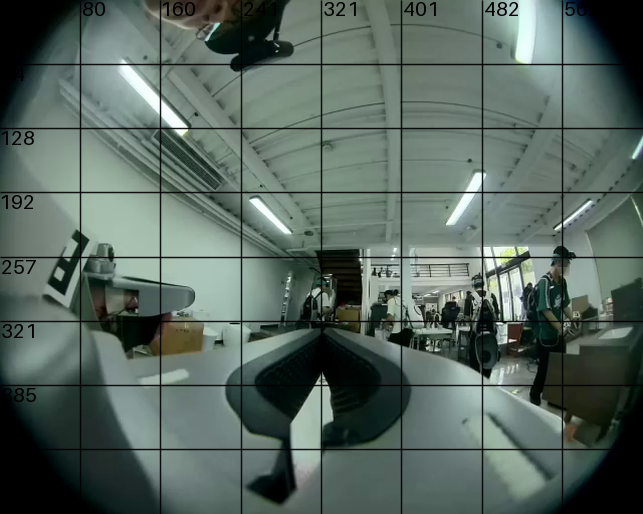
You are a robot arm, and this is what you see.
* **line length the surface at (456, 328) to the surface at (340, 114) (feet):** 15.2
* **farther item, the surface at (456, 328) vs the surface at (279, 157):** surface at (456, 328)
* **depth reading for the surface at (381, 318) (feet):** 10.0
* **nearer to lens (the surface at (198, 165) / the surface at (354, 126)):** surface at (354, 126)
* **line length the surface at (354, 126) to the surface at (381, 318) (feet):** 11.0
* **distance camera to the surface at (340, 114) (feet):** 3.8
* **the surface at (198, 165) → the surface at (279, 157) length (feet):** 4.0
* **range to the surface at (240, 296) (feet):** 10.4
